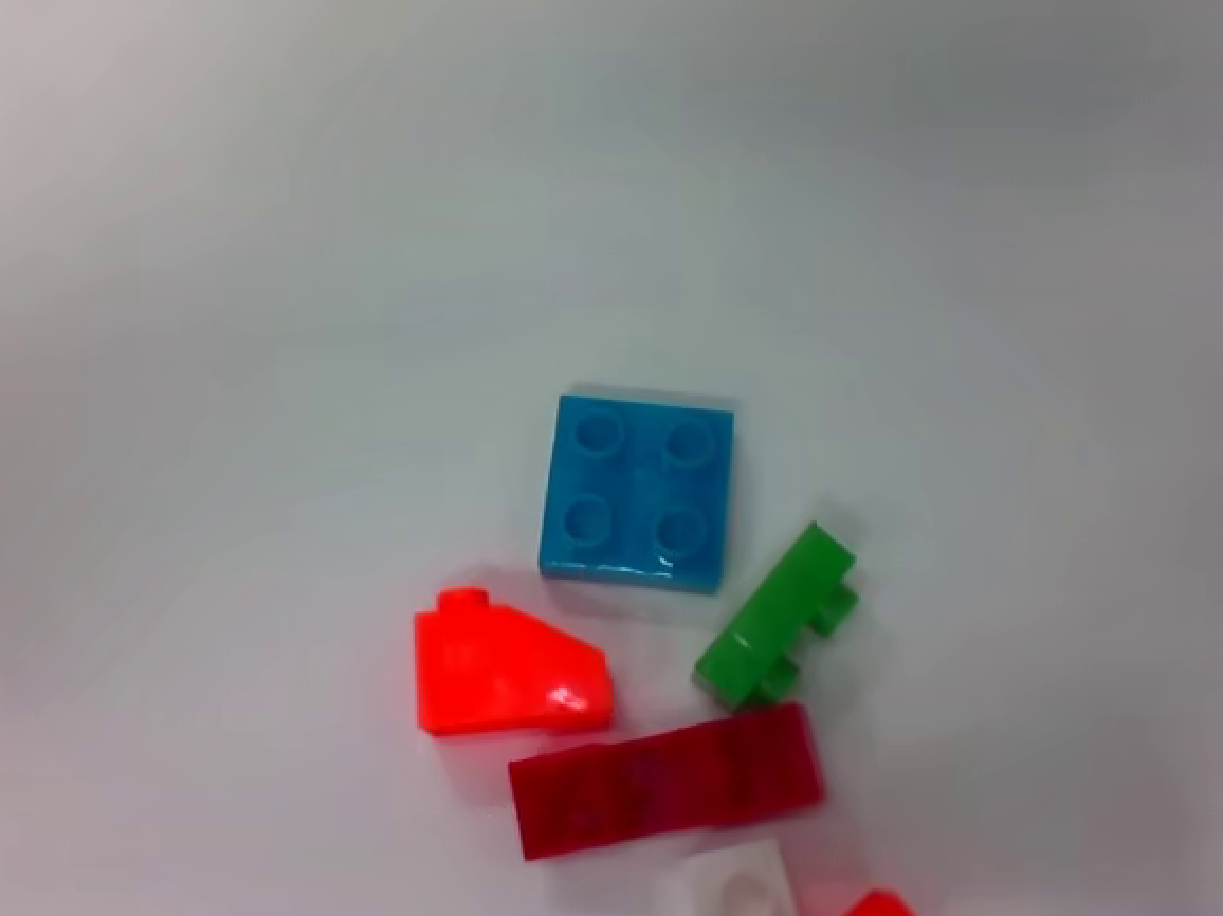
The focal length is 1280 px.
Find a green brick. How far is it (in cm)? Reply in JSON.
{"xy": [779, 614], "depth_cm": 20.8}
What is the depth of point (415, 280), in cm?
24.4
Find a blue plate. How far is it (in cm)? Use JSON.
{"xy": [642, 491], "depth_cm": 21.9}
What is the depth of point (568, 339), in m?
0.239
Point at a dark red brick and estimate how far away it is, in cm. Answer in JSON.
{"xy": [667, 777], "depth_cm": 20.3}
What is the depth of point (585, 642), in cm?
20.8
